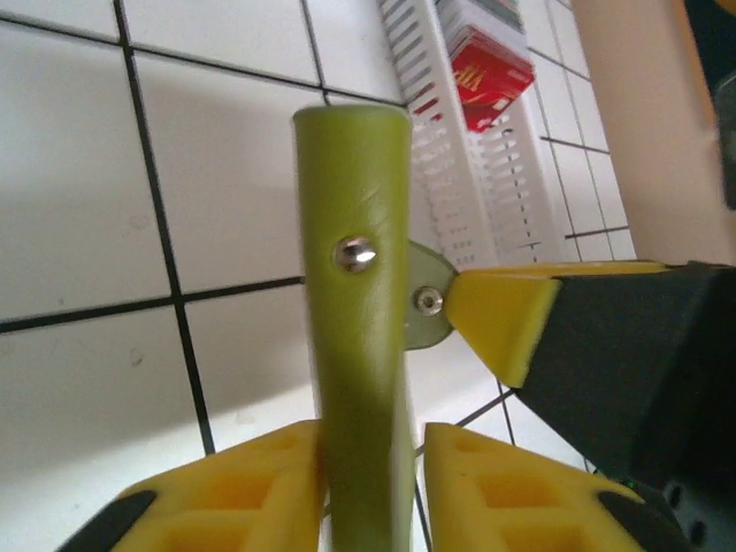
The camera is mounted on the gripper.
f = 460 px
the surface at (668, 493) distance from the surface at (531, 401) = 4.4cm
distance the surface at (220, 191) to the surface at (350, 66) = 12.6cm
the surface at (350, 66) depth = 26.4cm
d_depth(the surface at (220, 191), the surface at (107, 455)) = 4.6cm
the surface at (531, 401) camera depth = 12.6cm
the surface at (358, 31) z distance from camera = 27.5cm
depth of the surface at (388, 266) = 7.3cm
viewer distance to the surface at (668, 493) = 12.3cm
